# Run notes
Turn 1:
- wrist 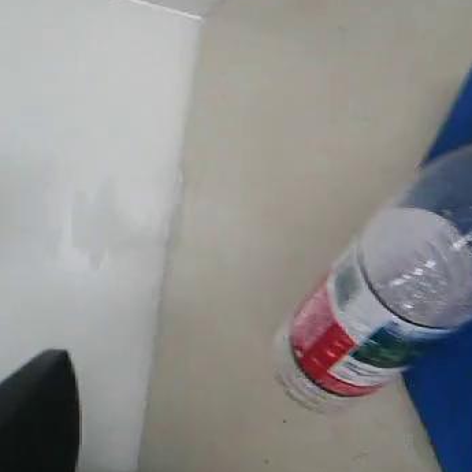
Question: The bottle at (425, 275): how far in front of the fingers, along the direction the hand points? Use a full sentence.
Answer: The approach-axis offset between the TCP and the bottle at (425, 275) is 150 millimeters.

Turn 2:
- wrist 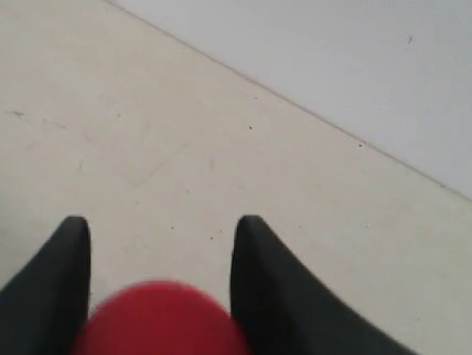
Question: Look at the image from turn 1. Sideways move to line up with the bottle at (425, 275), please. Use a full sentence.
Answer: To be in line with the bottle at (425, 275), the fingertips should slide 62 millimeters right.

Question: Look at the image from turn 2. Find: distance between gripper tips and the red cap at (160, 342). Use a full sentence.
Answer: From the end effector fingertips to the red cap at (160, 342) it is 29 millimeters.

